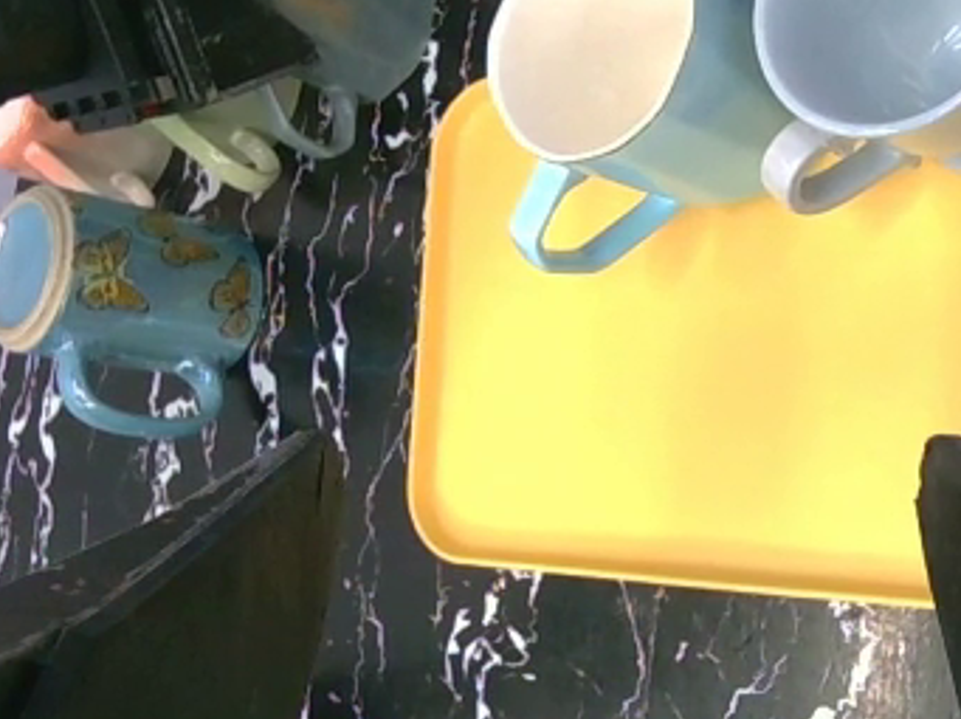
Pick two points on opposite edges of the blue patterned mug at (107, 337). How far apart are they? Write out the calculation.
Real size ≈ 10.7 cm
Edges: (83, 418), (145, 213)
Size in the image = √((145 - 83)² + (418 - 213)²) = 214 px
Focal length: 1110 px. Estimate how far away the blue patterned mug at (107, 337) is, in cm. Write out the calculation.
Depth = focal length × real size / size in the image = 1110 × 10.7 / 214 = 55.5 cm
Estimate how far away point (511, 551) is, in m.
0.474
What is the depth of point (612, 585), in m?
0.449
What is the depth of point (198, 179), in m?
0.658
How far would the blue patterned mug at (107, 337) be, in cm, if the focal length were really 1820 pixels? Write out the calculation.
Depth = focal length × real size / size in the image = 1820 × 10.7 / 214 = 91.0 cm
